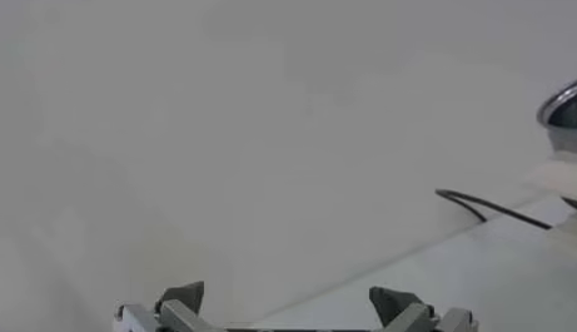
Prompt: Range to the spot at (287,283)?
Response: around 69.2 cm

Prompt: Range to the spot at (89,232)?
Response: around 63.0 cm

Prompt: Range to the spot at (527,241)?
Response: around 62.3 cm

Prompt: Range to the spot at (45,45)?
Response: around 58.3 cm

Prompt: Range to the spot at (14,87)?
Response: around 58.3 cm

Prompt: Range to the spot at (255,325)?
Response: around 69.1 cm

